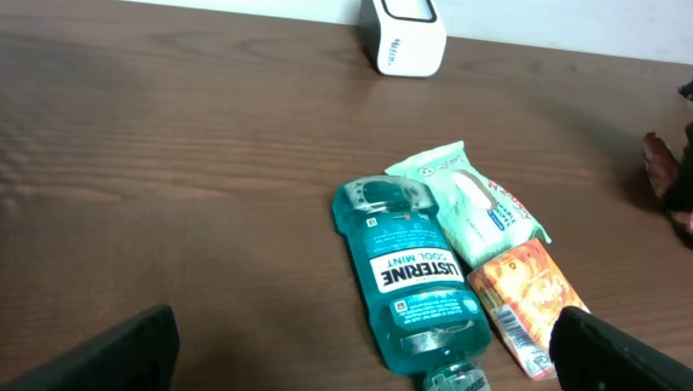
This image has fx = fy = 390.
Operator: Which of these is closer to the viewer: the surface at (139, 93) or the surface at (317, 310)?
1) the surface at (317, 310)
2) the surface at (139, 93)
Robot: 1
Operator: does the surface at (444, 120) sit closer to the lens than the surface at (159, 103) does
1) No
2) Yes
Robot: 1
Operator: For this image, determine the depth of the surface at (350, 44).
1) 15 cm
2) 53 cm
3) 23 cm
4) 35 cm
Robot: 2
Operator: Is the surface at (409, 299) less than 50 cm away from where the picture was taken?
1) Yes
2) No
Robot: 1
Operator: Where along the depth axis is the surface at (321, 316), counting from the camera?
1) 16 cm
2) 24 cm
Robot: 2
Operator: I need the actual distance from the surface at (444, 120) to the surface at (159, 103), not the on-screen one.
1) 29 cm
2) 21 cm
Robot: 1
